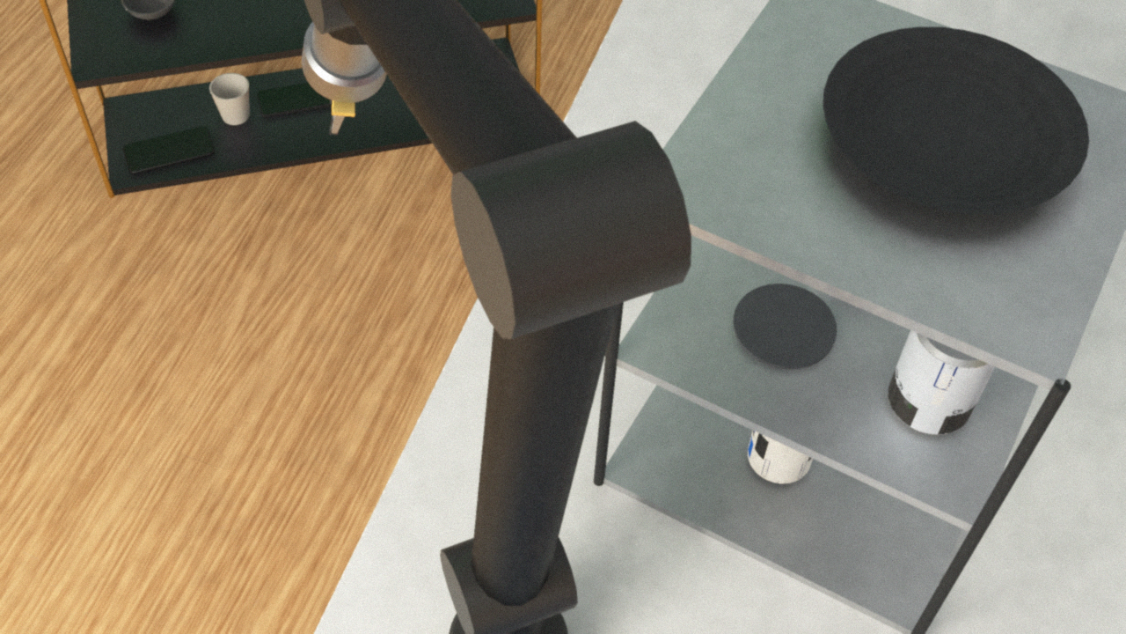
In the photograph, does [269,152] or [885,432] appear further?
[269,152]

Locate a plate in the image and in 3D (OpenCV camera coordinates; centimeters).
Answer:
(955,120), at (31.9, -16.0, 109.3)

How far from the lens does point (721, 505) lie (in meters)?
1.360

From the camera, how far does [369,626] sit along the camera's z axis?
4.208 feet

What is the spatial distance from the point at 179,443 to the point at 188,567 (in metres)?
0.226

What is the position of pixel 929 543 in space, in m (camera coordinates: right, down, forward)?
(0.366, 0.226, 1.341)

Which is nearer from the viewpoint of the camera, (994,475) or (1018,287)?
(1018,287)

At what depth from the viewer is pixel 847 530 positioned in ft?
4.420

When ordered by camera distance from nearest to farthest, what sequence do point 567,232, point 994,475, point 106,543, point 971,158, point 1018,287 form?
point 567,232 < point 1018,287 < point 971,158 < point 994,475 < point 106,543

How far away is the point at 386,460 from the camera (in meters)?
2.176

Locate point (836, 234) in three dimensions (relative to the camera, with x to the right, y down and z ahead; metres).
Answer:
(0.207, -0.062, 1.021)

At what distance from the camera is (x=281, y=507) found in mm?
2118

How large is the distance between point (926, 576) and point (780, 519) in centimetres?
15.1

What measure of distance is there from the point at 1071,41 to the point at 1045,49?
0.042 m

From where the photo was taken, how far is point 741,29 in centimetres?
181.1

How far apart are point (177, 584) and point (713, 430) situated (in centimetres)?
100.9

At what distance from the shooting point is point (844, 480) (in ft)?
4.534

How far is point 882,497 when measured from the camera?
137.1 centimetres
